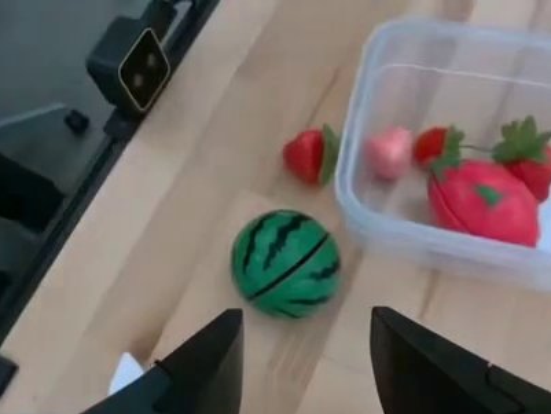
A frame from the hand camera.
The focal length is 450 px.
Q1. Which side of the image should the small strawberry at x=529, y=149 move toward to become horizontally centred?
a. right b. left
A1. b. left

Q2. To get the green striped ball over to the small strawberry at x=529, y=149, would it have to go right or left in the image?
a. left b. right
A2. b. right

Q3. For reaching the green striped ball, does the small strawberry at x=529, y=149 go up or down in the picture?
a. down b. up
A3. a. down

